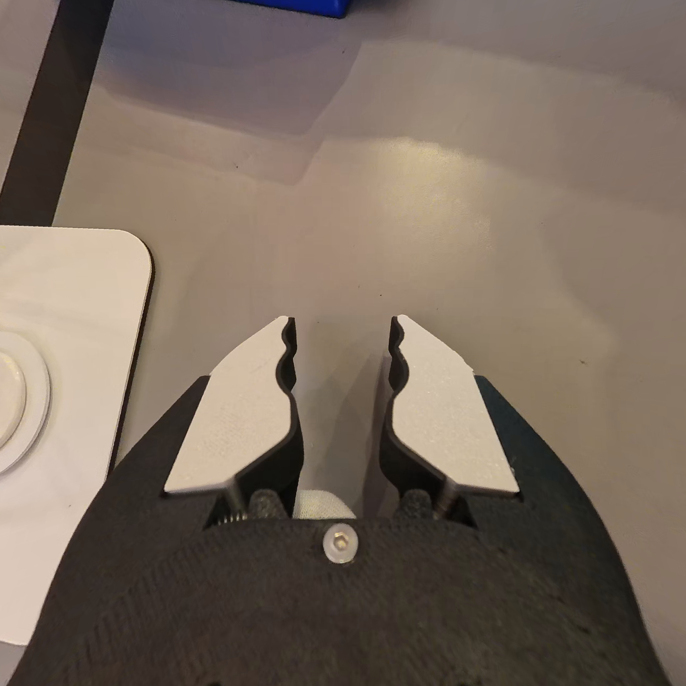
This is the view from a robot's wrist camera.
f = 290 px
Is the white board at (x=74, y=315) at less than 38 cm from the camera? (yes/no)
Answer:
Yes.
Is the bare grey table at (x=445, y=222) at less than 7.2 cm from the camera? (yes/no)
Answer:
No.
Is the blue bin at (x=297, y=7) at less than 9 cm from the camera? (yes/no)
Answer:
No.
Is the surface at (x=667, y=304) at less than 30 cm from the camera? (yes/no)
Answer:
Yes.
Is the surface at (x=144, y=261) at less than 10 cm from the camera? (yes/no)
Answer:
No.
